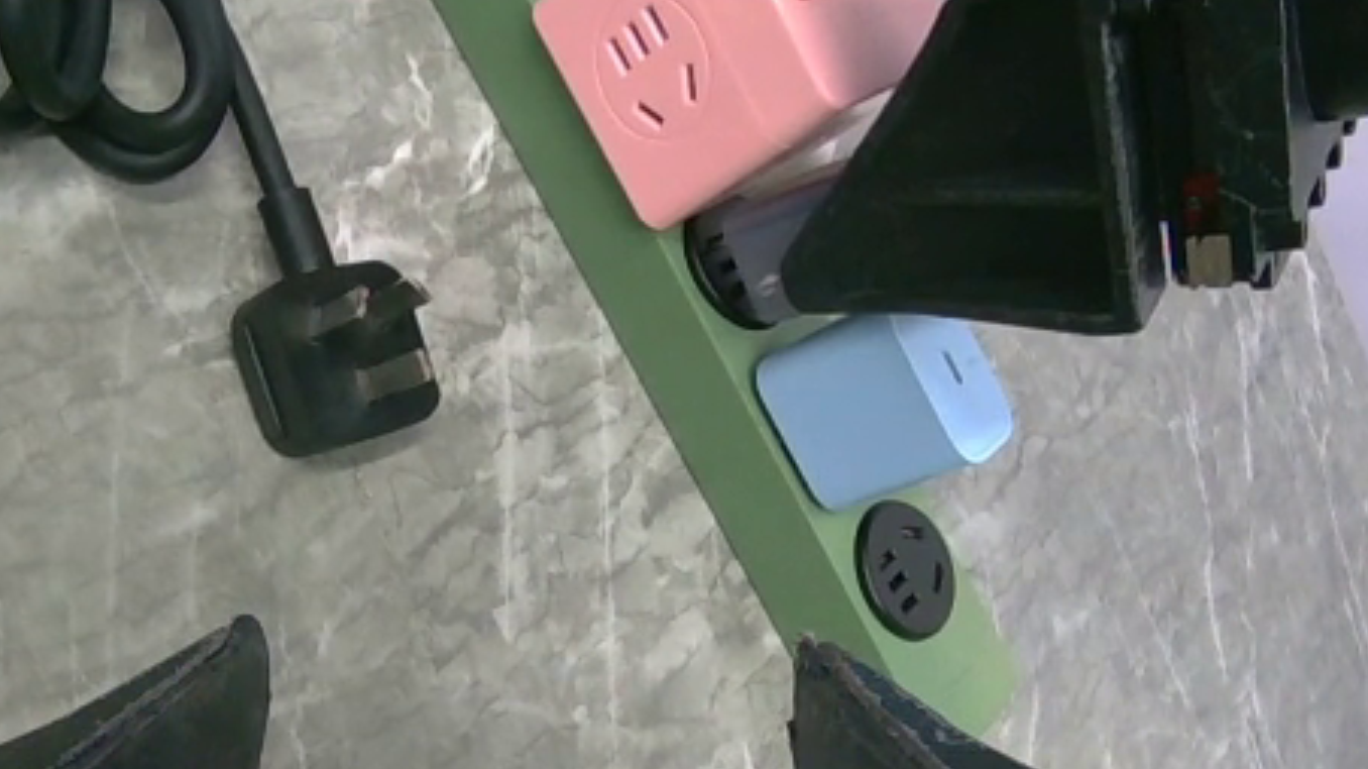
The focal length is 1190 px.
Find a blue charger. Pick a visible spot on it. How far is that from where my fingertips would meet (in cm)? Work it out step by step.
Where the fingertips would meet: pixel (526, 660), depth ≈ 14.9 cm
Blue charger: pixel (885, 404), depth ≈ 26.4 cm
Ahead = object depth - fingertip depth = 26.4 - 14.9 = 11.5 cm
Right of the fingertips ≈ 7.5 cm
Down from the fingertips ≈ -4.3 cm
Straight-line distance = √(ahead² + right² + down²) = √(11.5² + 7.5² + (-4.3)²) = 14.4 cm
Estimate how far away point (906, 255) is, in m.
0.236
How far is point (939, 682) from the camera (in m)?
0.304
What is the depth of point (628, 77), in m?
0.260
